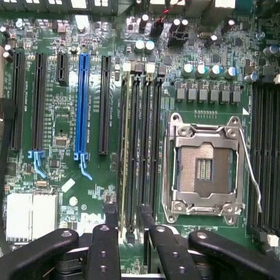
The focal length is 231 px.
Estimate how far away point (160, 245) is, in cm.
9.2
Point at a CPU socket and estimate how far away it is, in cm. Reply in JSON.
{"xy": [204, 169], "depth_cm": 21.5}
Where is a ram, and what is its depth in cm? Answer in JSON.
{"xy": [124, 152], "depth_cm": 21.5}
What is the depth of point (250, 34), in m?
0.219
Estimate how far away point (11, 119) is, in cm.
19.9
